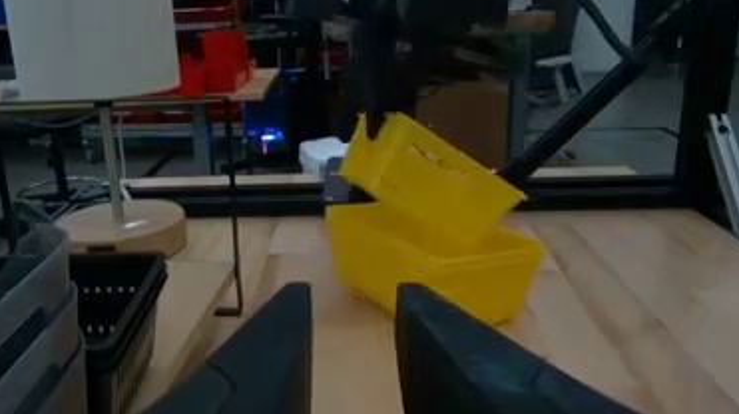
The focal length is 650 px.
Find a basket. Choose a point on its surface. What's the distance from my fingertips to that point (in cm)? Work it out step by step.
Where the fingertips would meet: at (365, 317), depth ~ 11.0 cm
Basket: at (387, 251), depth ~ 51.8 cm
Ahead = object depth - fingertip depth = 51.8 - 11.0 = 40.8 cm
Right of the fingertips ~ 5.5 cm
Down from the fingertips ~ 1.9 cm
Distance = sqrt(ahead**2 + right**2 + down**2) = sqrt(40.8**2 + 5.5**2 + 1.9**2) = 41.2 cm
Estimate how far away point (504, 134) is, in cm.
252.5
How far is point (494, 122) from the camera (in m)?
2.518
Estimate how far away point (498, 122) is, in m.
2.514
